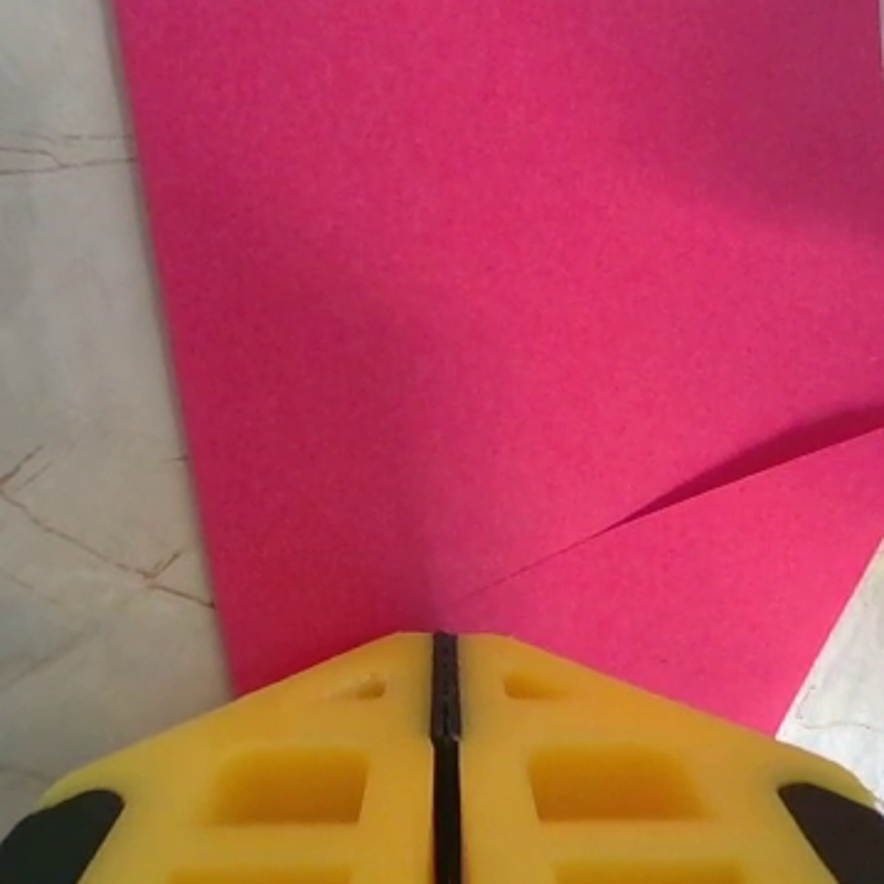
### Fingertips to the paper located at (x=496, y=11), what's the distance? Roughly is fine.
Around 6 cm.

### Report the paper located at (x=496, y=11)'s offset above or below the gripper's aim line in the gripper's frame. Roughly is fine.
Up by 6 cm.

